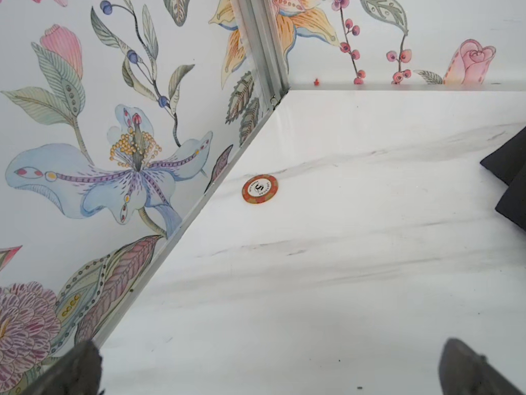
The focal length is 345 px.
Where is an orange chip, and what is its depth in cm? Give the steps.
Position in the image: (260, 189)
Endpoints: (242, 197), (277, 181)
Size in the image = √((277 - 242)² + (197 - 181)²) = 38 px
Actual size ≈ 4.0 cm
Depth = focal length · actual size / size in the image = 345 · 4.0 / 38 = 36.3 cm
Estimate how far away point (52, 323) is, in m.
0.31
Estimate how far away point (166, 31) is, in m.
0.39
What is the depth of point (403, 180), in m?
0.33
